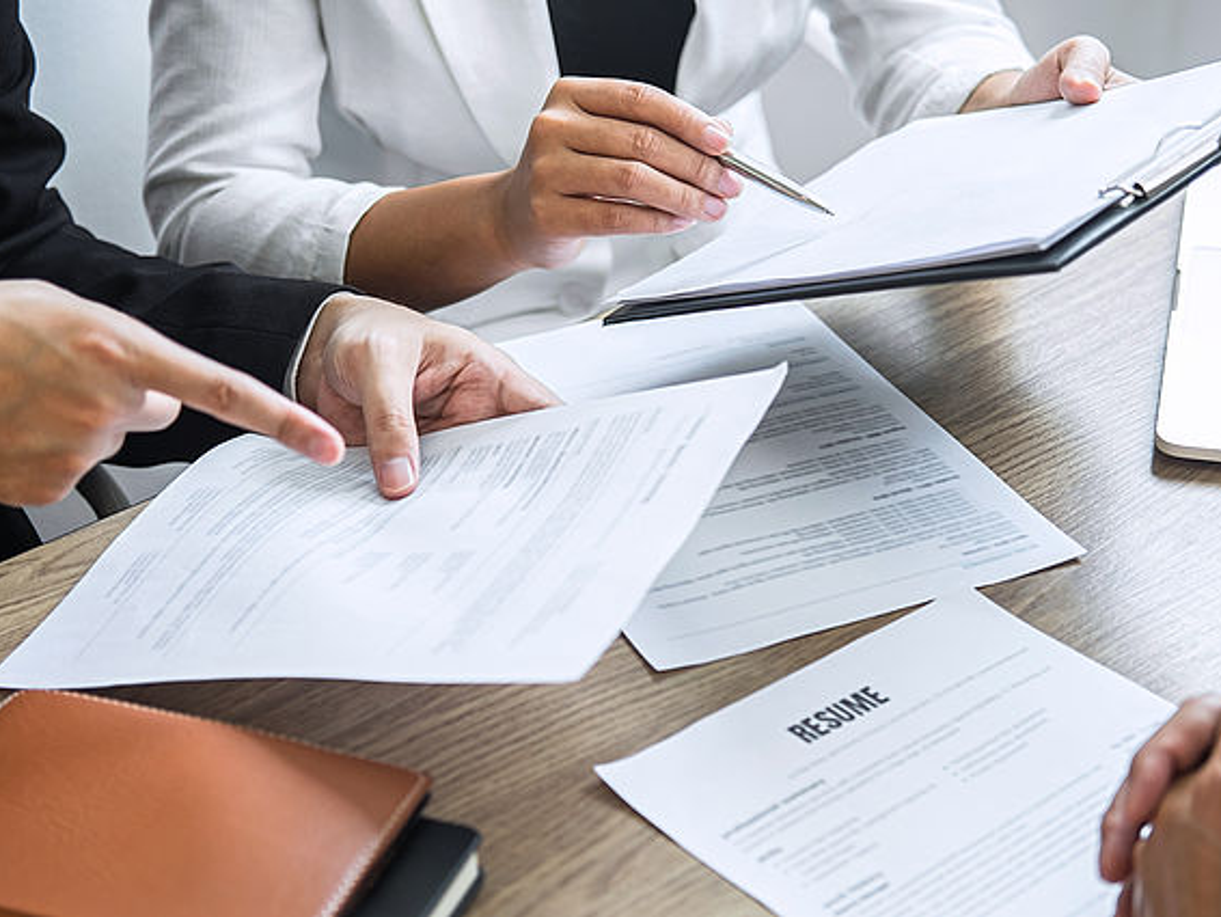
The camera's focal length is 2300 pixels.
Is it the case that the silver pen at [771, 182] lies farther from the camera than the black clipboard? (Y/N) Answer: Y.
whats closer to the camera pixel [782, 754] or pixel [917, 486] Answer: Pixel [782, 754] sits closer.
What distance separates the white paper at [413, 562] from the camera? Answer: I'd say 780 millimeters.
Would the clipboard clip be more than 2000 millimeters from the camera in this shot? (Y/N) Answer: N.
